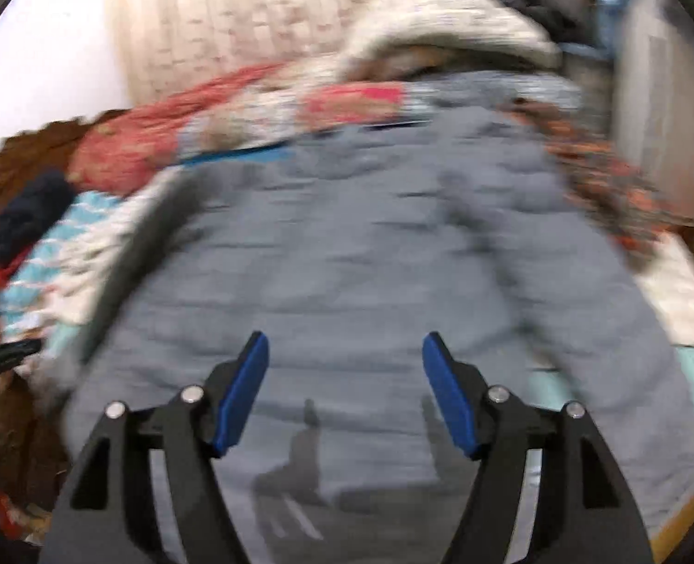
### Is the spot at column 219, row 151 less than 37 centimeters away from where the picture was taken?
No

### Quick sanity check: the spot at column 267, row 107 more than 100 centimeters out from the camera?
No

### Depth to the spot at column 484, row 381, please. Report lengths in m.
Around 0.082 meters

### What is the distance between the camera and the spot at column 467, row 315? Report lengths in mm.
Around 218 millimeters

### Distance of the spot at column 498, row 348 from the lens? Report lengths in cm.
Around 19.4 centimeters

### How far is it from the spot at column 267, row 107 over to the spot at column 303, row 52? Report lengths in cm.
Around 63.8 centimeters

